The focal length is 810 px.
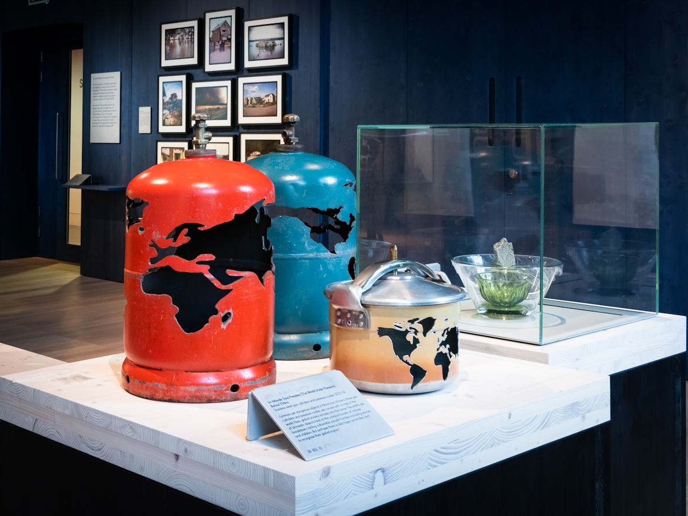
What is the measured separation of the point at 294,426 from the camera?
1.12 m

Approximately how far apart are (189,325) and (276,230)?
1.40 feet

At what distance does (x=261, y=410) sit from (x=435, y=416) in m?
0.29

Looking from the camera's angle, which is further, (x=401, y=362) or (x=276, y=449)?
(x=401, y=362)

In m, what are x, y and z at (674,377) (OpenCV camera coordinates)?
(0.85, 0.31, 2.09)

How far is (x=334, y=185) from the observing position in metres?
1.71

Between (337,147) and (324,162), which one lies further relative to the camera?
(337,147)

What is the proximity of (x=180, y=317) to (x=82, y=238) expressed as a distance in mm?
7037

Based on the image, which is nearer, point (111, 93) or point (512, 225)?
point (512, 225)

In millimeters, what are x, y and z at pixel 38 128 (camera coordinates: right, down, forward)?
(-3451, -1461, 9185)

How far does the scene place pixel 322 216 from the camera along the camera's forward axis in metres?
1.75

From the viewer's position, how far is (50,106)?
9052 millimetres

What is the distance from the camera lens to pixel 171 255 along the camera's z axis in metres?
1.31

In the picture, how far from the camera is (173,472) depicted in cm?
117

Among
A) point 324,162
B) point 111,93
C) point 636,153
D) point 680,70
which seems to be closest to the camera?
point 324,162

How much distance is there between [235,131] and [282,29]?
996 mm

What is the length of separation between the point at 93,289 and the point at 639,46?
4.87 m

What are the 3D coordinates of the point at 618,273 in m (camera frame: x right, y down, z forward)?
(0.74, 0.04, 2.19)

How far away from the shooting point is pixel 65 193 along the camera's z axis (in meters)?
8.90

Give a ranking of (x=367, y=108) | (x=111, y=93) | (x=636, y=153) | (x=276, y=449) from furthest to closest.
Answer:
1. (x=111, y=93)
2. (x=367, y=108)
3. (x=636, y=153)
4. (x=276, y=449)

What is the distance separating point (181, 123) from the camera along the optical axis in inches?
290

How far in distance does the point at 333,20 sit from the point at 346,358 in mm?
5241

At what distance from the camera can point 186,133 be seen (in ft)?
24.1
